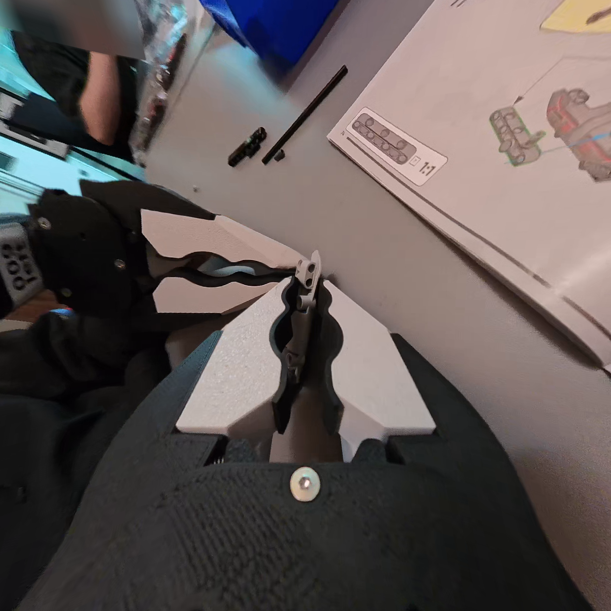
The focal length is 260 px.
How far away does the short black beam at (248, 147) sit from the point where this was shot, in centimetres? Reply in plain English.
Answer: Looks like 25.8 cm.
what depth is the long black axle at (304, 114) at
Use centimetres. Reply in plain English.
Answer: I'd say 21.1 cm.
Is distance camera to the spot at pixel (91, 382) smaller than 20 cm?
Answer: no
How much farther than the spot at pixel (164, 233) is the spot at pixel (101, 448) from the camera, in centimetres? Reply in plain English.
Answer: The spot at pixel (101, 448) is 9.1 cm farther back.
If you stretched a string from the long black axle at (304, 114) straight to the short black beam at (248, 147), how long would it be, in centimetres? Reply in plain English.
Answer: About 7.4 cm.
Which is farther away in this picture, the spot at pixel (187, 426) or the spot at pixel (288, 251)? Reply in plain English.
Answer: The spot at pixel (288, 251), by depth.
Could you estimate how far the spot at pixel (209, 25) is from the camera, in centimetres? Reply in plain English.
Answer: It's roughly 45.9 cm from the lens.
